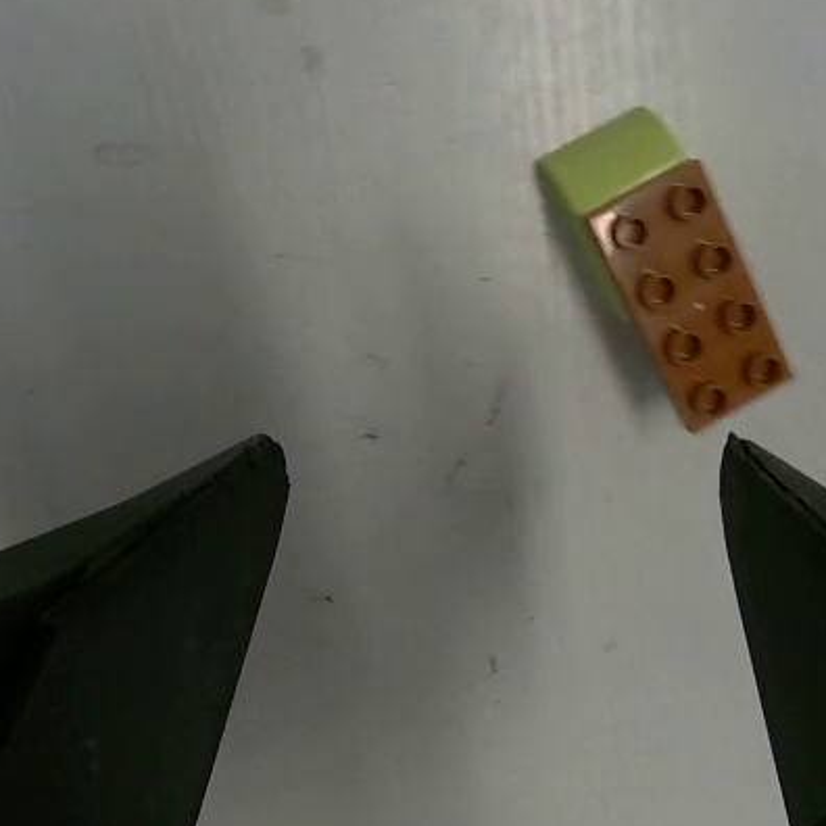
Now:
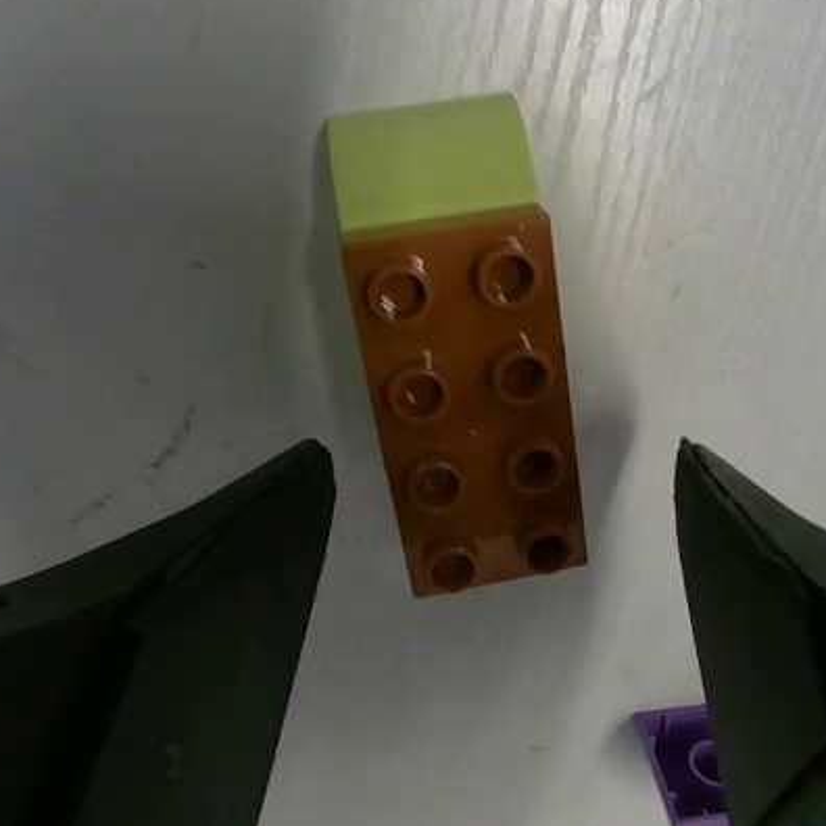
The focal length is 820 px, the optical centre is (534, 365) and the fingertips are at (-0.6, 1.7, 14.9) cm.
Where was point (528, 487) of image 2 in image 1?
[741, 330]
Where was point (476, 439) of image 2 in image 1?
[700, 308]
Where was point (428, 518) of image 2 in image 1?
[686, 370]
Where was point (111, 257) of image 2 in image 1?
[433, 291]
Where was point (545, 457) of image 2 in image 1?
[745, 307]
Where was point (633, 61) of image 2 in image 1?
[704, 61]
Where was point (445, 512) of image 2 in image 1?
[696, 362]
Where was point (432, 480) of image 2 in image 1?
[683, 344]
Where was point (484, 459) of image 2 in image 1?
[709, 320]
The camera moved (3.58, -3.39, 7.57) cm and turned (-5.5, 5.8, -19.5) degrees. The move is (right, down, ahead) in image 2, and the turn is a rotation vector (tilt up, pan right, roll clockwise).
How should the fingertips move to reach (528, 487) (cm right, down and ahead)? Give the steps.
Same point in image 1: (741, 330)
Lens distortion: small
Corrected for the turn = (741, 330) rotated by (5.5, -5.8, 19.5) degrees = (670, 310)
Shift in y = 310 − 487 = -177 px
Pixels from centre = 310 − 365 = -55 px
Depth = (focal length × move down − pixels from centre × move ahead) ÷ shift = (820 × (-3.39) − (-55) × 7.57) ÷ (-177) = (-2779.8 − (-416.35)) ÷ (-177) = -2363.45 ÷ (-177) = 13.4 cm
Right of the camera = (x − centre x) × depth ÷ focal length = (528 − 534) × 13.4 ÷ 820 = -0.1 cm
Down from the camera = (y − centre y) × depth ÷ focal length = (487 − 365) × 13.4 ÷ 820 = 2.0 cm
From the fingertips = (right, down, depth) − fingertips = (-0.1, 2.0, 13.4) − (-0.6, 1.7, 14.9) = (0.5, 0.3, -1.5) cm
Would closing now pinch that exact spot? maybe
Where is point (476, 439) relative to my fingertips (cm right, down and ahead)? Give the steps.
Same point in image 1: (700, 308)
Lens distortion: small
Corrected for the turn = (700, 308) rotated by (5.5, -5.8, 19.5) degrees = (640, 276)
Shift in x = 640 − 476 = 164 px
Pixels from centre = 640 − 534 = 106 px
Depth = (focal length × move right − pixels from centre × move ahead) ÷ shift = (820 × 3.58 − 106 × 7.57) ÷ 164 = (2935.6 − 802.42) ÷ 164 = 2133.18 ÷ 164 = 13.0 cm
Right of the camera = (x − centre x) × depth ÷ focal length = (476 − 534) × 13.0 ÷ 820 = -0.9 cm
Down from the camera = (y − centre y) × depth ÷ focal length = (439 − 365) × 13.0 ÷ 820 = 1.2 cm
From the fingertips = (right, down, depth) − fingertips = (-0.9, 1.2, 13.0) − (-0.6, 1.7, 14.9) = (-0.3, -0.5, -1.9) cm
Would closing now pinch that exact spot? no
